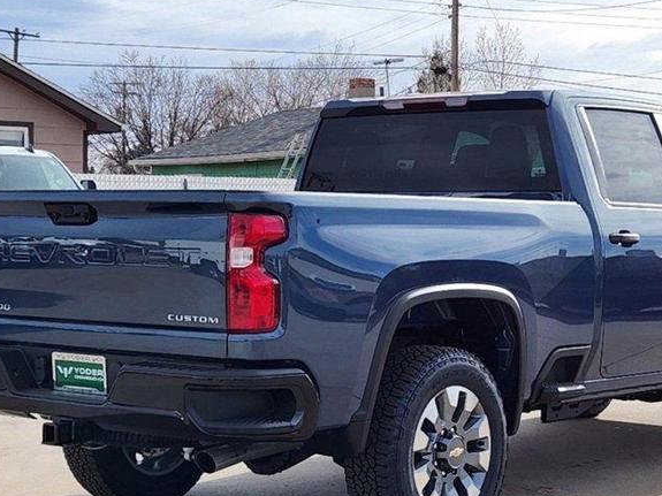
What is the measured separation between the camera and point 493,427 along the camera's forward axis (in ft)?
19.0

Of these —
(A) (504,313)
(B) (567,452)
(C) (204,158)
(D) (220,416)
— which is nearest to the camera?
(D) (220,416)

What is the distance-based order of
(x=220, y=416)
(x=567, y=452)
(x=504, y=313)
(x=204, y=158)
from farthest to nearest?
1. (x=204, y=158)
2. (x=567, y=452)
3. (x=504, y=313)
4. (x=220, y=416)

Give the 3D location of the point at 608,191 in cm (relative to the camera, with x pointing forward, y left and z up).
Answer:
(661, -138, 28)

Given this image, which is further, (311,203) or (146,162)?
(146,162)

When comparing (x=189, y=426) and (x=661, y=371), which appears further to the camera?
(x=661, y=371)

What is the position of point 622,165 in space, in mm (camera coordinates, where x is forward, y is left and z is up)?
(6815, -1494, 426)

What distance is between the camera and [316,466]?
7.67 meters

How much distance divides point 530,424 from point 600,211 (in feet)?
9.96

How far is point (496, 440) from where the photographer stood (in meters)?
5.79

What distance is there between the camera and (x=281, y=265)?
4.92m

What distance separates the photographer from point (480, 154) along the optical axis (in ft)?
22.2

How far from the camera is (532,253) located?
597cm

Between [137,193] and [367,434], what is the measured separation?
1.30 m

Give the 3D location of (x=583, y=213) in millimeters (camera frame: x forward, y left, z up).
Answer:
(6335, -1201, 165)

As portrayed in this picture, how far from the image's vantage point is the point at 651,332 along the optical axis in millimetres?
6688

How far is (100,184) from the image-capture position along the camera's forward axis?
74.8 feet

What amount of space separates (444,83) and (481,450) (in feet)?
141

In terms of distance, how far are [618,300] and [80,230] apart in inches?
105

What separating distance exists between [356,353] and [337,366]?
11 centimetres

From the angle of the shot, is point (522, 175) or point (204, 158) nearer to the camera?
point (522, 175)

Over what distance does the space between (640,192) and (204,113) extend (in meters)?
67.0

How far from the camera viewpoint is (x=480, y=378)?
225 inches
